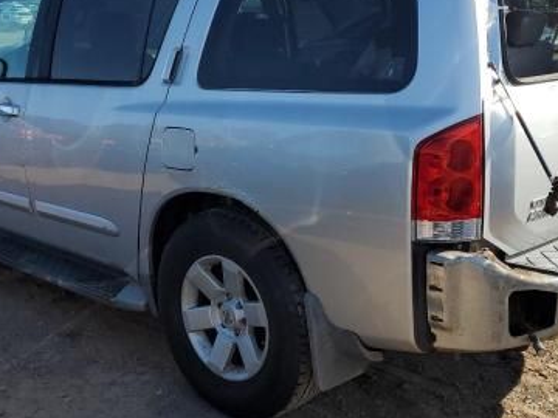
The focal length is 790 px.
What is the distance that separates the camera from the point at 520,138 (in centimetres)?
256

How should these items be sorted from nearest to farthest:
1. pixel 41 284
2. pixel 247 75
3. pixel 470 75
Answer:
pixel 470 75 → pixel 247 75 → pixel 41 284

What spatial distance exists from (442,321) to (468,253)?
237 mm

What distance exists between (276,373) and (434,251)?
82cm

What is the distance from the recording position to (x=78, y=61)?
12.2ft

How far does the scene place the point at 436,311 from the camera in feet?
8.44

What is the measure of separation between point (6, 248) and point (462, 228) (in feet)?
9.07

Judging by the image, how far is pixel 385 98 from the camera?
2.58m

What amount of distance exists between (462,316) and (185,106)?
1.36 m

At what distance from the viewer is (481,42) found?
249cm

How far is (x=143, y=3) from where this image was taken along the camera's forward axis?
3.46 metres

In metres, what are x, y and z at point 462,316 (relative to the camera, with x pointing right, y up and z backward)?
(0.58, -0.34, -2.53)

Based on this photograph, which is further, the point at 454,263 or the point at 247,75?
the point at 247,75

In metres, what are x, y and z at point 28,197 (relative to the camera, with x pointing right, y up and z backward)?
(-1.28, 0.06, -3.99)

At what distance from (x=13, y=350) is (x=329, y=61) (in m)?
2.23

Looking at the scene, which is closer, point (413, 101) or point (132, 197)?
point (413, 101)

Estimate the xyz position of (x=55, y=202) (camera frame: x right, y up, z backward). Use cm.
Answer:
(-110, 3, -383)

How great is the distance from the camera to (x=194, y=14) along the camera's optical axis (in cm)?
319

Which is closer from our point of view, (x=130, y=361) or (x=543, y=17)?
(x=543, y=17)

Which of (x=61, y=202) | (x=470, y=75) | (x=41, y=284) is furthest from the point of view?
(x=41, y=284)

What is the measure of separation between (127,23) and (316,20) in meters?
1.04

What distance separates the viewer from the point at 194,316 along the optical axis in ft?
10.6

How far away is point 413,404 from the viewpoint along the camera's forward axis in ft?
11.0
